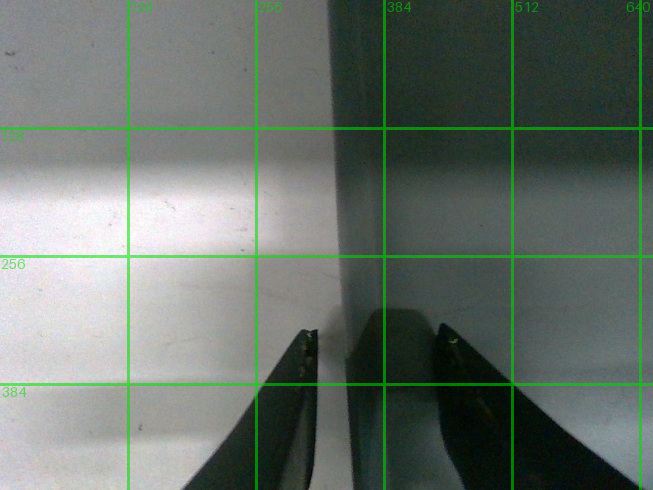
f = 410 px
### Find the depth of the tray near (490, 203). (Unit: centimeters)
10.8 cm

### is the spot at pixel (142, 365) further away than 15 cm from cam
No

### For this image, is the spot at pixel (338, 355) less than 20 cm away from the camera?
Yes

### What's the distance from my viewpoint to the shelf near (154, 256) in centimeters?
10.3 cm

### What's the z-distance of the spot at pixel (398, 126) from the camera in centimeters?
11.1 cm

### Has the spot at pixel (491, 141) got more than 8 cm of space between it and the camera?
Yes

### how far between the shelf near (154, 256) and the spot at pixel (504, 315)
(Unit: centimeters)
8.9 cm

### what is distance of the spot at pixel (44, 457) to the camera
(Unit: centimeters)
10.1 cm

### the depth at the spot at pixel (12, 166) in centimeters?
10.7 cm

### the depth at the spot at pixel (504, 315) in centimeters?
10.4 cm

